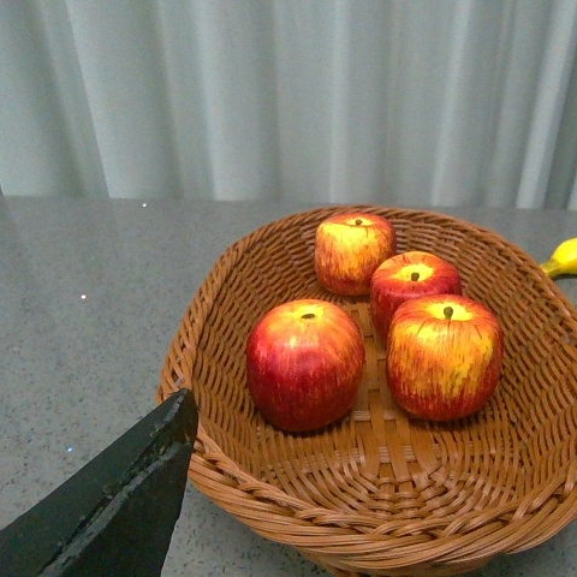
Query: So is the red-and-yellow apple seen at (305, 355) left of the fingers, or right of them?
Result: Left.
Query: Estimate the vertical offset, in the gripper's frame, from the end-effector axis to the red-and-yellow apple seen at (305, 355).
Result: 8.5 centimetres down.
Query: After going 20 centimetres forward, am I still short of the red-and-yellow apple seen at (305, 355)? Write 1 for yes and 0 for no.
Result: 0
